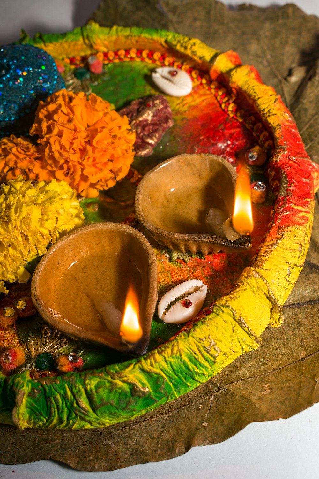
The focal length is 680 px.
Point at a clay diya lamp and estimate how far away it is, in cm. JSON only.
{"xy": [100, 286], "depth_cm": 29.7}
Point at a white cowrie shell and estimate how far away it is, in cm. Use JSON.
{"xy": [178, 307], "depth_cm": 28.3}
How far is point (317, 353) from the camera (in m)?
0.297
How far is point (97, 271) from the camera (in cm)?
30.2
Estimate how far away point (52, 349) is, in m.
0.289
